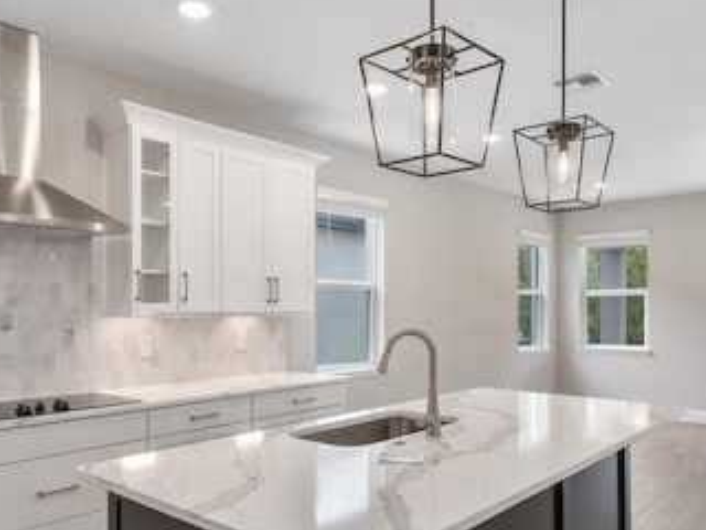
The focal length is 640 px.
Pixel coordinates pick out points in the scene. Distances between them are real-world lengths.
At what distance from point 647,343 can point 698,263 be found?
1.06 metres

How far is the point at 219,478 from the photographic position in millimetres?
1709

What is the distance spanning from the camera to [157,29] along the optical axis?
319cm

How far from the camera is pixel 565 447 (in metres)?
2.11

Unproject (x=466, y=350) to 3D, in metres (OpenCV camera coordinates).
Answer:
(1.15, 0.88, 6.44)

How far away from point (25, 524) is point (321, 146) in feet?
10.9

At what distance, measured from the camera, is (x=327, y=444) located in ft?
7.23

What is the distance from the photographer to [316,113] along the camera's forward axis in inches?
177

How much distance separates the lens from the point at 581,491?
8.38 ft

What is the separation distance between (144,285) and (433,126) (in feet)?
7.18

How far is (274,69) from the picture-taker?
12.1 ft

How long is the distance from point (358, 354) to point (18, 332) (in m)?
2.80

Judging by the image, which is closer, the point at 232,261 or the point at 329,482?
the point at 329,482

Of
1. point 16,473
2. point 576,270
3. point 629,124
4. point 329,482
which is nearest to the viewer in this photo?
point 329,482

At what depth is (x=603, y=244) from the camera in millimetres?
7937

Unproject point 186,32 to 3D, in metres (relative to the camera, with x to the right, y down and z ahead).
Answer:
(-0.82, -1.13, 3.22)

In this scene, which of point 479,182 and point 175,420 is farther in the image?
point 479,182

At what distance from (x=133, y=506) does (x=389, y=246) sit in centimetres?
402

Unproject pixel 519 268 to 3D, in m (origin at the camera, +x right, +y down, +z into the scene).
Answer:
(1.95, 0.06, 7.52)

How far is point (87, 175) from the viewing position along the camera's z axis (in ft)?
11.7

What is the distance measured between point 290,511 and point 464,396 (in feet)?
6.54

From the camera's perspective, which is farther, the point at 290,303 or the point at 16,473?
the point at 290,303

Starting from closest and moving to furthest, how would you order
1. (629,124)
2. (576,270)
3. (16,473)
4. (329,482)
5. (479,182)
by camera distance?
(329,482) → (16,473) → (629,124) → (479,182) → (576,270)
